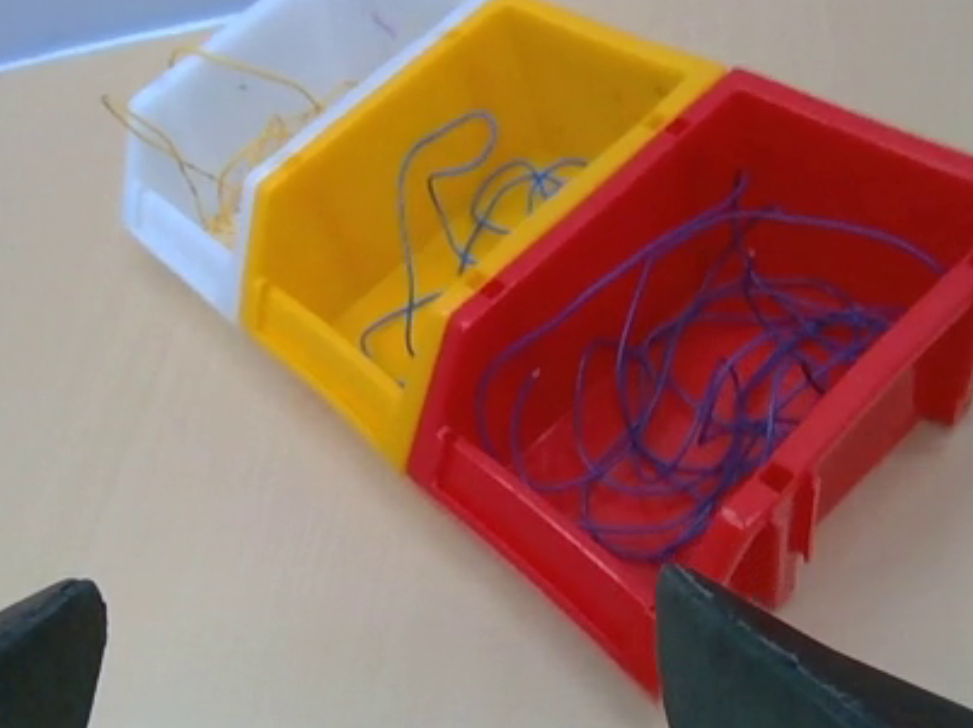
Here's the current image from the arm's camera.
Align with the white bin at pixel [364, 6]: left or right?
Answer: left
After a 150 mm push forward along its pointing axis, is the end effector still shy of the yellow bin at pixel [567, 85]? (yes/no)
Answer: Yes
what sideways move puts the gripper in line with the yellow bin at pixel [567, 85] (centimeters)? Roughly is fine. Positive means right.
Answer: +7
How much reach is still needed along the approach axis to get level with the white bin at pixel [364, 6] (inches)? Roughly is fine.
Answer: 16
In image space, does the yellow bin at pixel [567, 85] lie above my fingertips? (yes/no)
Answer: Yes
